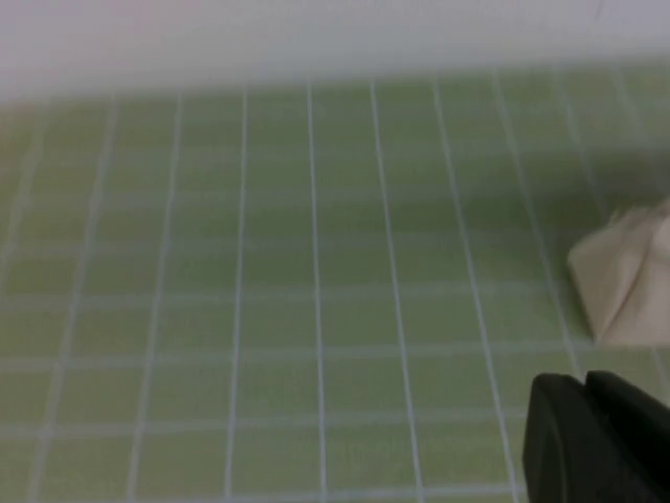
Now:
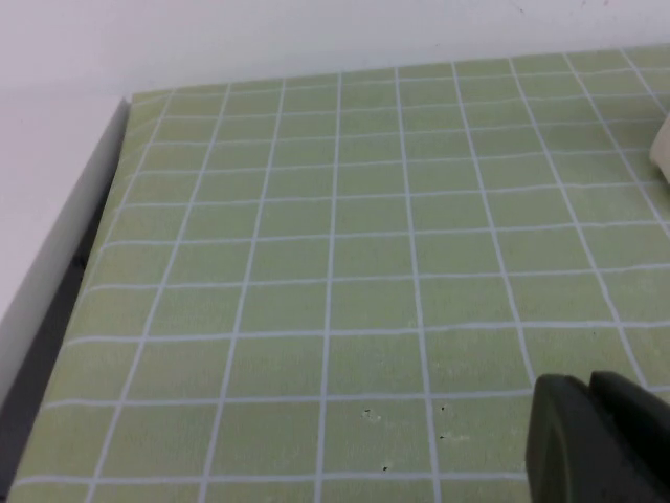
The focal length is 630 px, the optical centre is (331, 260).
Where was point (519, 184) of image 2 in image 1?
[433, 285]
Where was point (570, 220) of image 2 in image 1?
[480, 341]
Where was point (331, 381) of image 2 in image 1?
out of view
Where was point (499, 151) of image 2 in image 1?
[416, 231]
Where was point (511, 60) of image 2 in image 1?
[436, 86]
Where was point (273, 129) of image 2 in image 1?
[169, 179]
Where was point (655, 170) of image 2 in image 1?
[567, 270]
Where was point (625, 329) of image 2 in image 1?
[522, 499]
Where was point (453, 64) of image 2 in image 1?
[373, 86]
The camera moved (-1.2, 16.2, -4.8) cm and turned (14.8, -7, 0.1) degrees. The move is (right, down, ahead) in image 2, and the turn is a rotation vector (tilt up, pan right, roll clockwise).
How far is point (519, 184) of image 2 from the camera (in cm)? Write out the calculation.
In image 1: (433, 285)
Lens distortion: small
With the camera's turn undone = (433, 285) rotated by (-14.8, 7, -0.1) degrees = (521, 457)
Disparity in y = 457 - 184 = 273 px
Pixels from centre = 457 - 260 = 197 px
Depth = (focal length * move down - pixels from centre * move ahead) / disparity = (630 * 16.2 - 197 * (-4.8)) / 273 = (10206 - (-945.6)) / 273 = 11151.6 / 273 = 40.8 cm
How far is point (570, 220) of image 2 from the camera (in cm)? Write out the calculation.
In image 1: (480, 341)
Lens distortion: small
With the camera's turn undone = (480, 341) rotated by (-14.8, 7, -0.1) degrees = (579, 523)
Disparity in y = 523 - 220 = 303 px
Pixels from centre = 523 - 260 = 263 px
Depth = (focal length * move down - pixels from centre * move ahead) / disparity = (630 * 16.2 - 263 * (-4.8)) / 303 = (10206 - (-1262.4)) / 303 = 11468.4 / 303 = 37.8 cm
